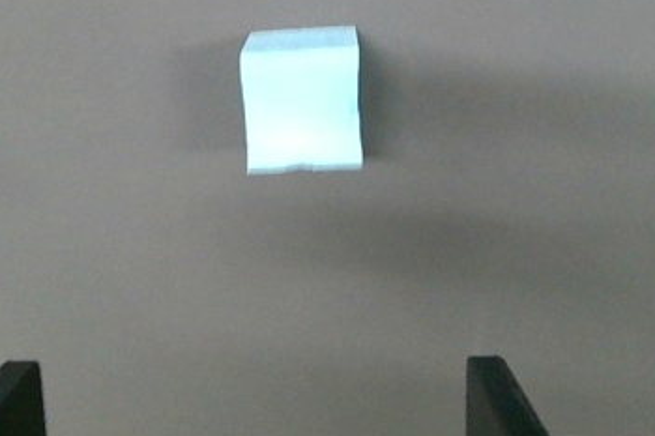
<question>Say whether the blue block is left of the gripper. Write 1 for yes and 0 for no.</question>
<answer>0</answer>
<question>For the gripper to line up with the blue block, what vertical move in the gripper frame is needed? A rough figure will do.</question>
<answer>Up by 2 in</answer>
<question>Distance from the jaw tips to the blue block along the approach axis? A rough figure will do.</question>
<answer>9 in</answer>
